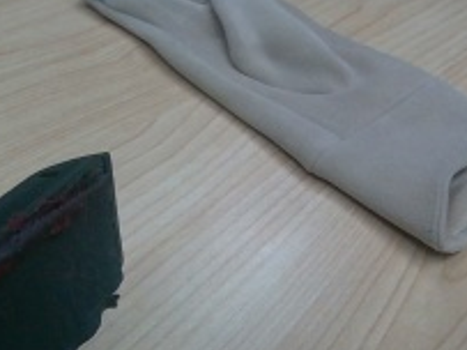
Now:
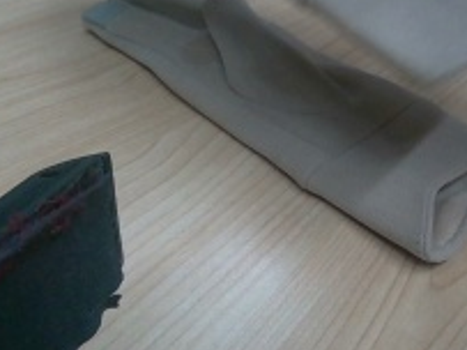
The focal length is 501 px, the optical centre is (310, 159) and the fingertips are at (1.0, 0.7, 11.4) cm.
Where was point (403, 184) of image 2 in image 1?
[415, 169]
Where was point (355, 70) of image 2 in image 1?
[366, 48]
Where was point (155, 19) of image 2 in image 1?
out of view
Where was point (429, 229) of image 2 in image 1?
[442, 217]
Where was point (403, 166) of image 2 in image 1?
[416, 150]
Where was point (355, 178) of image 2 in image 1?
[364, 162]
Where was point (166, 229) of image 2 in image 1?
[163, 212]
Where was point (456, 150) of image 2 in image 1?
out of view
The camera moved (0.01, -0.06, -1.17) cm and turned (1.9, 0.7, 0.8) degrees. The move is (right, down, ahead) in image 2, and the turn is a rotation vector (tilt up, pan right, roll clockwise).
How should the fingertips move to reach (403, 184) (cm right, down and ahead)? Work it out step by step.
Same point in image 1: (415, 169)
Lens distortion: small
Corrected for the turn = (415, 169) rotated by (-1.9, -0.7, -0.8) degrees = (409, 184)
Disparity in x = 409 - 403 = 6 px, too small to triangulate
Depth by eye: about 19.7 cm
Right of the camera = (x - centre x) * depth / focal length = (403 - 310) * 19.7 / 501 = 3.7 cm
Down from the camera = (y - centre y) * depth / focal length = (184 - 159) * 19.7 / 501 = 1.0 cm
Offset = (right, down, depth) - fingertips = (3.7, 1.0, 19.7) - (1.0, 0.7, 11.4) = (2.7, 0.3, 8.3) cm
If I closed now, would that point be between the fingertips? no
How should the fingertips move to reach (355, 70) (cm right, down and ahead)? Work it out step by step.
Same point in image 1: (366, 48)
Lens distortion: small
Corrected for the turn = (366, 48) rotated by (-1.9, -0.7, -0.8) degrees = (358, 65)
Disparity in y = 65 - 70 = -5 px, too small to triangulate
Depth by eye: about 27.0 cm
Right of the camera = (x - centre x) * depth / focal length = (355 - 310) * 27.0 / 501 = 2.4 cm
Down from the camera = (y - centre y) * depth / focal length = (70 - 159) * 27.0 / 501 = -4.8 cm
Offset = (right, down, depth) - fingertips = (2.4, -4.8, 27.0) - (1.0, 0.7, 11.4) = (1.4, -5.5, 15.6) cm
If I closed now, would that point be between the fingertips? no
